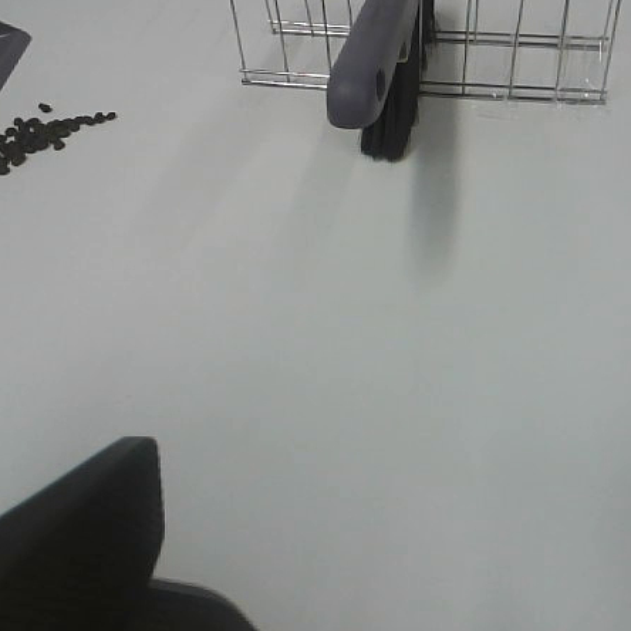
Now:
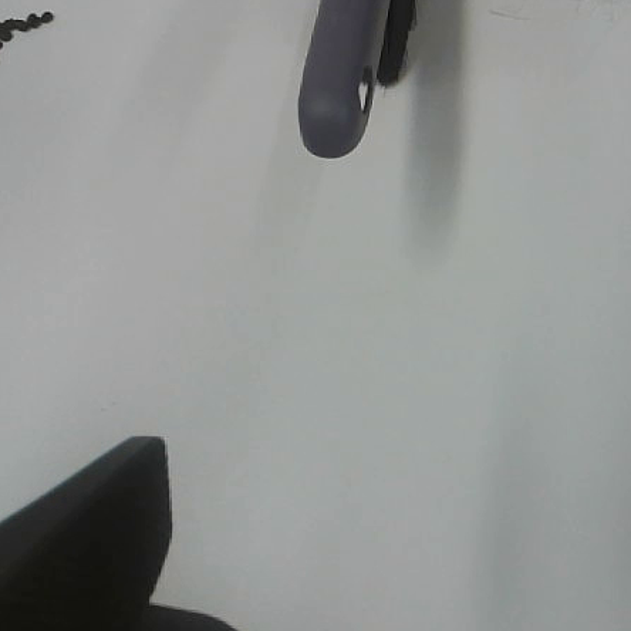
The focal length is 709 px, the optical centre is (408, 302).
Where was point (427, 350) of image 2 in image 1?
[428, 353]
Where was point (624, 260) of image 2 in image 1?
[605, 284]
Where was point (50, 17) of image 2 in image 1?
[114, 116]
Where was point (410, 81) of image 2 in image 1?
[412, 159]
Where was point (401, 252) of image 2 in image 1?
[405, 277]
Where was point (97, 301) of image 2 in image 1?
[126, 314]
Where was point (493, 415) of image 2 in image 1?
[492, 406]
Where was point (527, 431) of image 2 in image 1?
[525, 419]
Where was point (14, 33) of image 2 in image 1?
[82, 126]
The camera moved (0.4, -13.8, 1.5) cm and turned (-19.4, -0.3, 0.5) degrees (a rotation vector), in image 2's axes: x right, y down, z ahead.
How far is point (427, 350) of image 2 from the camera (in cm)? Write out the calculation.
In image 1: (428, 353)
Lens distortion: small
Corrected for the turn = (428, 353) rotated by (19.4, 0.3, -0.5) degrees = (432, 108)
Disparity in y = 108 - 350 = -242 px
Pixels from centre = 108 - 302 = -194 px
Depth = (focal length × move down - pixels from centre × move ahead) / disparity = (709 × (-13.8) - (-194) × 1.5) / (-242) = (-9784.2 - (-291)) / (-242) = -9493.2 / (-242) = 39.2 cm
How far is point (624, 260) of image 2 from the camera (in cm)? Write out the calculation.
In image 1: (605, 284)
Lens distortion: small
Corrected for the turn = (605, 284) rotated by (19.4, 0.3, -0.5) degrees = (622, 30)
Disparity in y = 30 - 260 = -230 px
Pixels from centre = 30 - 302 = -272 px
Depth = (focal length × move down - pixels from centre × move ahead) / disparity = (709 × (-13.8) - (-272) × 1.5) / (-230) = (-9784.2 - (-408)) / (-230) = -9376.2 / (-230) = 40.8 cm
